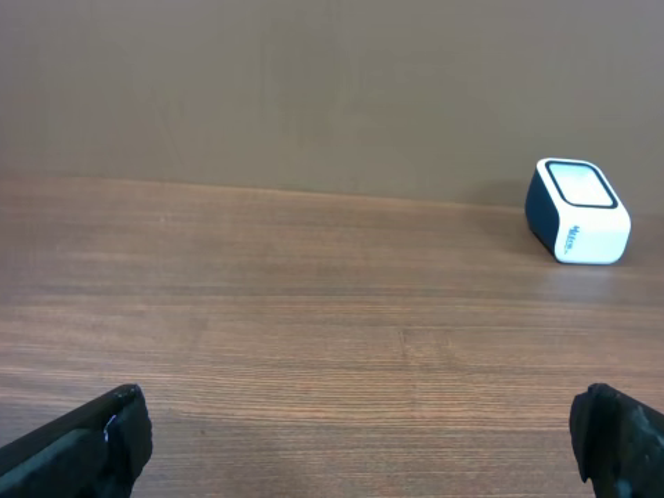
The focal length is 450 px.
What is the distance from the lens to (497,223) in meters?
0.579

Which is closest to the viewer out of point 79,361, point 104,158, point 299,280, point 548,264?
point 79,361

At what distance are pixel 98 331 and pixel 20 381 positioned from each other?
59 millimetres

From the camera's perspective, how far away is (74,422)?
0.257 feet

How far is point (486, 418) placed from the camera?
304 mm

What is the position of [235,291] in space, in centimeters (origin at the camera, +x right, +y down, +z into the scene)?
(-8.6, 3.8, 41.6)

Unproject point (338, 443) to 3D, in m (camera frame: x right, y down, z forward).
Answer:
(0.004, 0.123, 0.284)

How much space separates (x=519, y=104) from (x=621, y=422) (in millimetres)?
561

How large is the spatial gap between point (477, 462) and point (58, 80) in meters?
0.598

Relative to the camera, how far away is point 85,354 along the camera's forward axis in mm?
338

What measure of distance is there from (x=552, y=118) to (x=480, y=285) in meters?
0.280

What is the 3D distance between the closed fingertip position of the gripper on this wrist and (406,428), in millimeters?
222

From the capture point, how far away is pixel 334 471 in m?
0.267

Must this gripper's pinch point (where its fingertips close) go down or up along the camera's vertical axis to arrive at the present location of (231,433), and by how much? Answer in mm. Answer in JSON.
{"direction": "down", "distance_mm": 82}

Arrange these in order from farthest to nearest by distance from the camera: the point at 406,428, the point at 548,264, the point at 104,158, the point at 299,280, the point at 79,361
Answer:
the point at 104,158
the point at 548,264
the point at 299,280
the point at 79,361
the point at 406,428

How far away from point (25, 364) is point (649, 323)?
52.8 centimetres

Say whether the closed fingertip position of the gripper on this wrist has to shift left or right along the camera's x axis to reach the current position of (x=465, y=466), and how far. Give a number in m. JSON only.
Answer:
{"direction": "right", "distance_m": 0.076}

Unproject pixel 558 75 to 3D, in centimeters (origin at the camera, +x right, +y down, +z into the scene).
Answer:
(28.5, -21.9, 54.1)

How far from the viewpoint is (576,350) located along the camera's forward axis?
0.371 metres

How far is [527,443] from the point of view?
28.8 cm

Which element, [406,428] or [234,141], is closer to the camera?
[406,428]

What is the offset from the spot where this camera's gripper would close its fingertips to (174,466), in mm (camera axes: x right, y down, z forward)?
(-97, 92, 170)

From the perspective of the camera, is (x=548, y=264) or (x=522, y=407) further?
(x=548, y=264)

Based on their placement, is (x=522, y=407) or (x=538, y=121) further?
(x=538, y=121)

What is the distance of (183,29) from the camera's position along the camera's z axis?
1.714 ft

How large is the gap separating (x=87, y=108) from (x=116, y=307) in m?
0.309

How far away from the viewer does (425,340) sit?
37.1 centimetres
